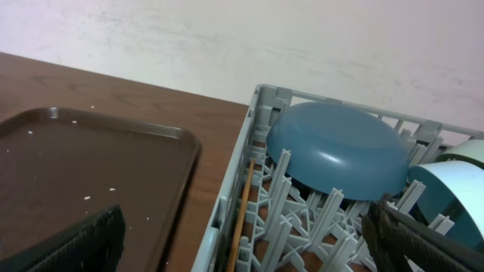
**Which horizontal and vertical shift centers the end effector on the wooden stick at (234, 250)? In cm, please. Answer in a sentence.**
The lateral and vertical move bringing the gripper in line with the wooden stick at (234, 250) is 0.6 cm left and 13.8 cm down.

